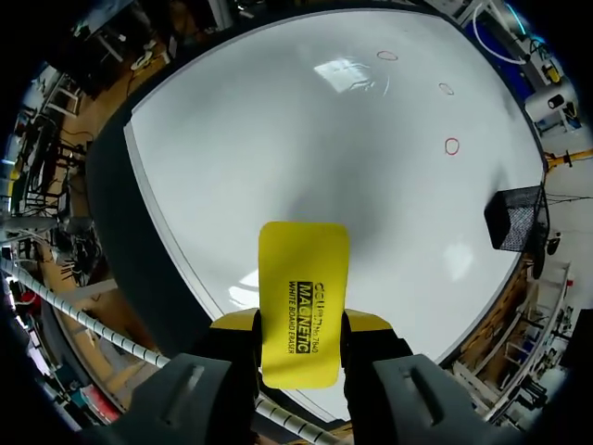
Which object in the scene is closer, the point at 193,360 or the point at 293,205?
the point at 193,360

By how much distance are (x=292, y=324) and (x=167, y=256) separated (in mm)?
170

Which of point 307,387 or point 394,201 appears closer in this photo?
point 307,387

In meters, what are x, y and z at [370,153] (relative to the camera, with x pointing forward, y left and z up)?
(0.183, -0.071, 0.076)

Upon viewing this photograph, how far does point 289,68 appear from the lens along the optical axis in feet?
0.59

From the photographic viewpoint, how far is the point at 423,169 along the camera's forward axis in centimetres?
18.5

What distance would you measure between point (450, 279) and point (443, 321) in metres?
0.06

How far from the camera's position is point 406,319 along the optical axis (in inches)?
7.31

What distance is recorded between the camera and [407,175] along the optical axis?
0.605 ft

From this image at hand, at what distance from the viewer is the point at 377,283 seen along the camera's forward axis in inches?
7.25

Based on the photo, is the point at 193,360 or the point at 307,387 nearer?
the point at 193,360

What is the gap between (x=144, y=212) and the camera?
17.7cm

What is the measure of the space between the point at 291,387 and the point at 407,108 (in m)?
0.30

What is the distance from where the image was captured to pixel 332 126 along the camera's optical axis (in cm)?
18.2

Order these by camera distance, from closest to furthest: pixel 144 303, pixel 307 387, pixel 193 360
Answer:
pixel 193 360 < pixel 307 387 < pixel 144 303

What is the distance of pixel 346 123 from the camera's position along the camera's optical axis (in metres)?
0.18

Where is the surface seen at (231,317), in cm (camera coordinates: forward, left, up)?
(8.5, 3.5, -4.5)

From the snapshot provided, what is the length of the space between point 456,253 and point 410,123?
170 millimetres

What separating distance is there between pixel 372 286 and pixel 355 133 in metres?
0.16

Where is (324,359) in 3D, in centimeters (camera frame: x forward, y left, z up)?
(8.9, -1.3, -7.2)

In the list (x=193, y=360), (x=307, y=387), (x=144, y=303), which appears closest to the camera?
(x=193, y=360)

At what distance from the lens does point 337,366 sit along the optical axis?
0.09m

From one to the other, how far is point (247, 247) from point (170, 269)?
0.321 feet
